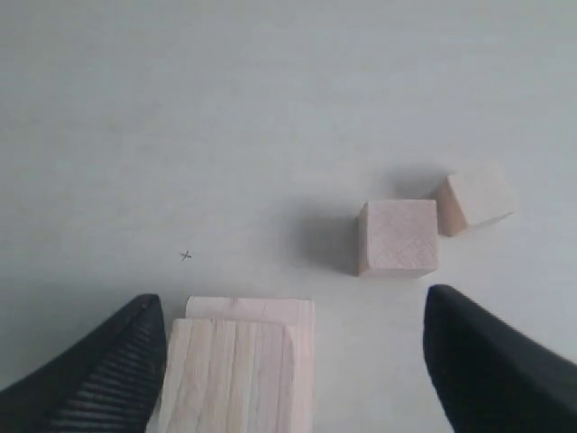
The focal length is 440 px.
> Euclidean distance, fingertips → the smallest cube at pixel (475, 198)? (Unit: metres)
0.252
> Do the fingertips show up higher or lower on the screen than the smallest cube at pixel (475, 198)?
lower
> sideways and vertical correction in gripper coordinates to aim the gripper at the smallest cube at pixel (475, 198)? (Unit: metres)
0.139 to the right and 0.040 down
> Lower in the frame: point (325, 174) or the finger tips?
the finger tips
